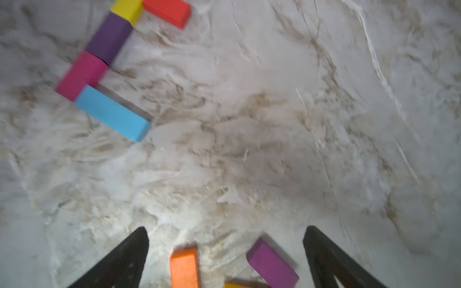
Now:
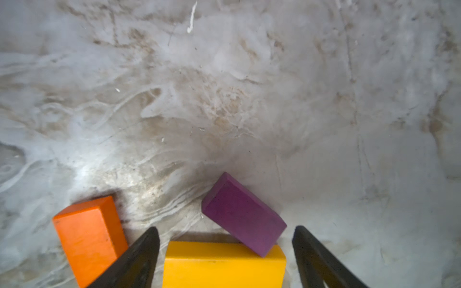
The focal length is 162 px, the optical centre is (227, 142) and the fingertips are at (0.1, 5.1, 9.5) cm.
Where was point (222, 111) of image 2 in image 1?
[259, 200]
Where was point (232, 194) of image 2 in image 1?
[265, 251]
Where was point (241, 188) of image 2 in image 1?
[271, 248]
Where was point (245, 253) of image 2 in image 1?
out of view
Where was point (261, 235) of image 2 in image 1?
[283, 283]
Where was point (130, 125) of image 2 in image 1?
[211, 206]
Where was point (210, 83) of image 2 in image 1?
[253, 185]
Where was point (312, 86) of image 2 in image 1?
[308, 187]
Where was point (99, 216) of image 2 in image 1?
[193, 260]
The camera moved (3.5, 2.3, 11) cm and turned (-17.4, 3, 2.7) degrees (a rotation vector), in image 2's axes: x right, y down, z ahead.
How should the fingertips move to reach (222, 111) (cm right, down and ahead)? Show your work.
Match in image 1: (259, 200)
Lens distortion: small, but non-square pixels can throw off triangulation
Depth by eye ≈ 11.5 cm
Right of the camera = (x − centre x) × depth ÷ focal length = (222 − 227) × 11.5 ÷ 162 = -0.4 cm
Down from the camera = (y − centre y) × depth ÷ focal length = (111 − 142) × 11.5 ÷ 162 = -2.2 cm
From the fingertips = (right, down, depth) − fingertips = (-0.4, -2.2, 11.5) − (0.1, 5.1, 9.5) = (-0.5, -7.3, 2.0) cm
Between the fingers? no
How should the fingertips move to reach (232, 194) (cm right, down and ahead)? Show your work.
Match in image 1: (265, 251)
Lens distortion: small
With the camera's turn undone = (265, 251) rotated by (17.4, -3, -2.7) degrees = (255, 188)
Parallax in x = 255 − 232 = 23 px
Pixels from centre = 255 − 227 = 28 px
Depth = (focal length × move right − pixels from centre × move ahead) ÷ parallax = (162 × 3.5 − 28 × 11) ÷ 23 = (567 − 308) ÷ 23 = 259 ÷ 23 = 11.3 cm
Right of the camera ≈ 0.3 cm
Down from the camera ≈ 3.4 cm
From the fingertips = (right, down, depth) − fingertips = (0.3, 3.4, 11.3) − (0.1, 5.1, 9.5) = (0.2, -1.7, 1.8) cm
Between the fingers? no
